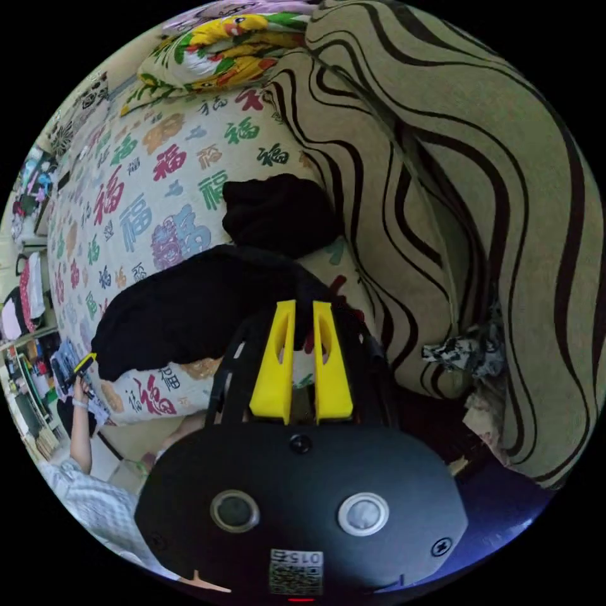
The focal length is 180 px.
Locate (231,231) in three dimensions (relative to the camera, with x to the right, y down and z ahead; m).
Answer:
(-0.158, -0.156, 0.338)

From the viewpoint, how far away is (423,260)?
0.231m

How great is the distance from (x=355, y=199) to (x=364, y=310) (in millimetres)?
257

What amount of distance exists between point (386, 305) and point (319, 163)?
0.332 metres

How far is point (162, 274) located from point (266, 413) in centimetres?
46.4

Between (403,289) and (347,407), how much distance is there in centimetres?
28.1

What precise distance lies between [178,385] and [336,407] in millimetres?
568

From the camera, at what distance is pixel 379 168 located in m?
0.213

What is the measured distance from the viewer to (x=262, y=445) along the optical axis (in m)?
0.044

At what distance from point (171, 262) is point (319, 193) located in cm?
38.9

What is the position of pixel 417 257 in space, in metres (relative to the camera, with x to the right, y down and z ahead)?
(0.173, -0.075, 0.237)

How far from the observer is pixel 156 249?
355 mm

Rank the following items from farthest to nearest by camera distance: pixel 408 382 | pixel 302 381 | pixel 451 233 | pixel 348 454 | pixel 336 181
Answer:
pixel 302 381 → pixel 408 382 → pixel 336 181 → pixel 451 233 → pixel 348 454

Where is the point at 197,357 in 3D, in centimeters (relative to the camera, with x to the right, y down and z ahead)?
(-27.4, 13.1, 39.2)

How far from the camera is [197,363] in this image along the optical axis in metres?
0.416

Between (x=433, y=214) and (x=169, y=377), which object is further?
(x=169, y=377)

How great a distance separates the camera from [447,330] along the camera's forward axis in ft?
0.767

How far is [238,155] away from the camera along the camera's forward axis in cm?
34.1

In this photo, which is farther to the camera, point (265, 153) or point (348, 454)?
point (265, 153)

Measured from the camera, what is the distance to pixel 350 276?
16.23 inches

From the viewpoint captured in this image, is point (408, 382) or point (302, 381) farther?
point (302, 381)

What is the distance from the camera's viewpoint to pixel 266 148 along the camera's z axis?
1.128ft

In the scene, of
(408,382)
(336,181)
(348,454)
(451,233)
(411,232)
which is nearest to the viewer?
(348,454)
